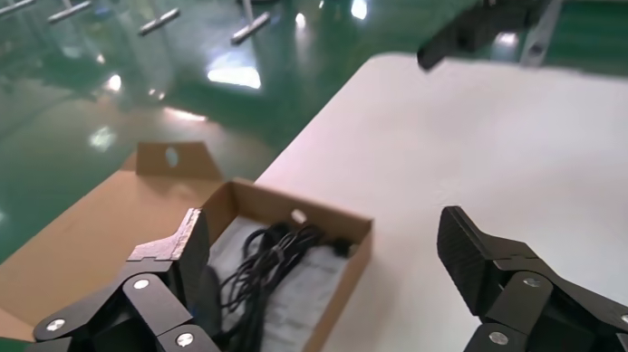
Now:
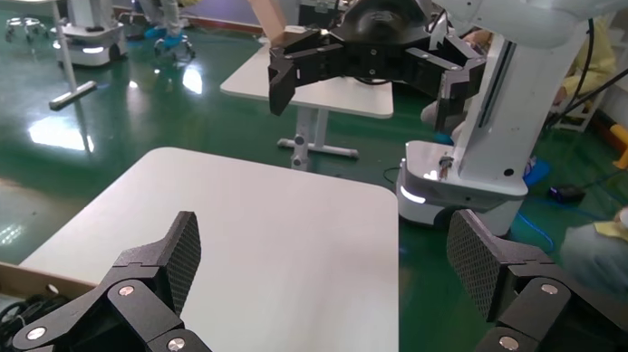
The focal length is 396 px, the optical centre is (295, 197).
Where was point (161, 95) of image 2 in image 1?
[328, 25]
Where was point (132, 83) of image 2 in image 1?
[300, 15]
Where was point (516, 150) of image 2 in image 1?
out of view
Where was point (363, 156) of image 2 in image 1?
hidden
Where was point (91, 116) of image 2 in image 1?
[266, 50]
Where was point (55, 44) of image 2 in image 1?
out of view
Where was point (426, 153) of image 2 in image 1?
out of view
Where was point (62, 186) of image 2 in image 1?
[247, 118]
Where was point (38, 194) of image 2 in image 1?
[227, 125]
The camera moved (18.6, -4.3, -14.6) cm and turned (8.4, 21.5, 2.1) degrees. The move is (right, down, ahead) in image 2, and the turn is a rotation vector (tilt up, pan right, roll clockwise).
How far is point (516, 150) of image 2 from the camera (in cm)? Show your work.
Match in image 1: out of view, so can't triangulate
Estimated depth ≈ 177.6 cm
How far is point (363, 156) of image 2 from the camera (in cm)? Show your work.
Match in image 1: hidden, so can't triangulate
Estimated depth ≈ 261.2 cm
